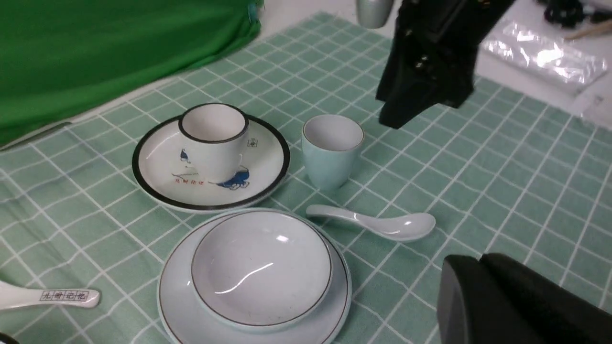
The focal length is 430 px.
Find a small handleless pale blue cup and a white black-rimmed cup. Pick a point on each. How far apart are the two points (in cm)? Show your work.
Small handleless pale blue cup: at (332, 133), depth: about 53.3 cm
White black-rimmed cup: at (213, 123), depth: about 50.4 cm
Difference across the image: about 14.1 cm
Depth difference = 53.3 - 50.4 = 2.9 cm
Distance = sqrt(difference across the image^2 + depth difference^2) = sqrt(14.1^2 + 2.9^2) = 14.4 cm
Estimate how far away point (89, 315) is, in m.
0.39
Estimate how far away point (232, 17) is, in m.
0.77
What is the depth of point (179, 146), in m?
0.56
